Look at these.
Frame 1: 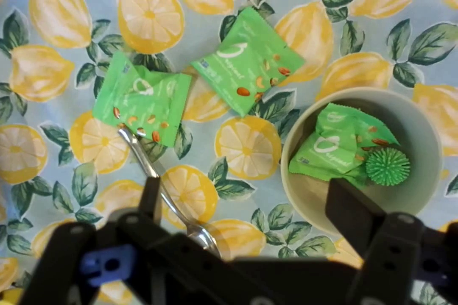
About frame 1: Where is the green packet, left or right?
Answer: Left.
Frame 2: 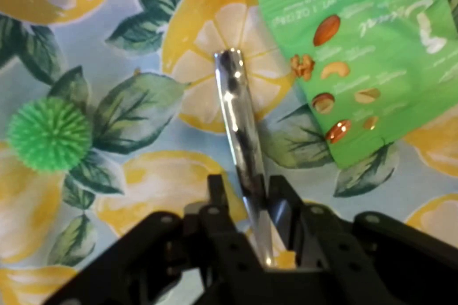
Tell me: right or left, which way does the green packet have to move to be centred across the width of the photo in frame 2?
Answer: Left.
